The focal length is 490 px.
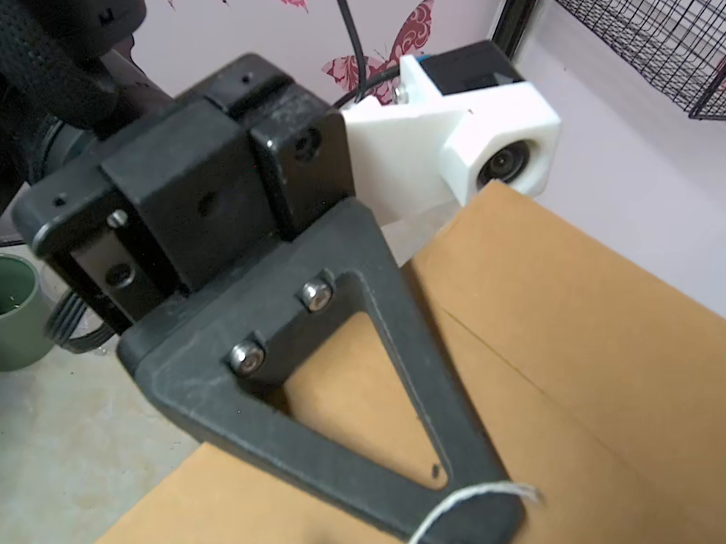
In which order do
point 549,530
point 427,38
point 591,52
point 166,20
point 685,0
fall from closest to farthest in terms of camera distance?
point 549,530 → point 685,0 → point 166,20 → point 591,52 → point 427,38

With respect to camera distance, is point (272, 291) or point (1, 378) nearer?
point (272, 291)

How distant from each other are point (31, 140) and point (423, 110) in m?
0.12

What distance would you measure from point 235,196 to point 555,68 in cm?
73.5

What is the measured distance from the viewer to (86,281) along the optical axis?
11.2 centimetres

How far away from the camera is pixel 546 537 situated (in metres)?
0.10

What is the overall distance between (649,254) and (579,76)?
0.817 ft

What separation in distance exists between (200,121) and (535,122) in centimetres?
9.6

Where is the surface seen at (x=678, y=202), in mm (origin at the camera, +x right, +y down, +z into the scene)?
(379, -77, 591)

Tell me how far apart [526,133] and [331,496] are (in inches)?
4.32

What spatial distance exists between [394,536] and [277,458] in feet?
0.09

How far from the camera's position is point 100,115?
14.4 cm

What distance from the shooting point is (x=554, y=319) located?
11.9 cm

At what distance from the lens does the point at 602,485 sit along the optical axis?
0.331ft

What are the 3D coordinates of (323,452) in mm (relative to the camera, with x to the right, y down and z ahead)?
(-8, 35, 101)

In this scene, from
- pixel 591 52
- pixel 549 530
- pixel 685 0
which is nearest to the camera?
pixel 549 530

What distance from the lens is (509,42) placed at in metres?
0.76

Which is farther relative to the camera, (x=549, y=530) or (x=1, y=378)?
(x=1, y=378)

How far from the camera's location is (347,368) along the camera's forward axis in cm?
12.0

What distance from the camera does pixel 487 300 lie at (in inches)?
4.93

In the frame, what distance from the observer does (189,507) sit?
0.11 meters

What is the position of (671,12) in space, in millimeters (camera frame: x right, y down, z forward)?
(319, -249, 518)

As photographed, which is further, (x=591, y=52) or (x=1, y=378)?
(x=591, y=52)
